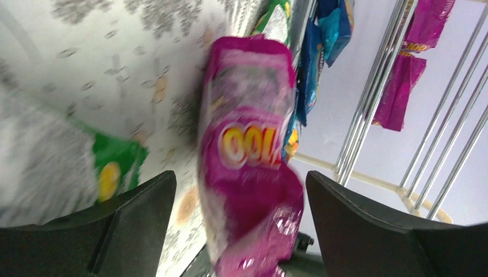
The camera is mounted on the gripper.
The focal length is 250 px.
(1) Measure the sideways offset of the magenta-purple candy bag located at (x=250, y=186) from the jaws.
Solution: right 0.2 inches
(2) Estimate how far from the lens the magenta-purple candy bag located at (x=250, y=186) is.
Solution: about 4.8 inches
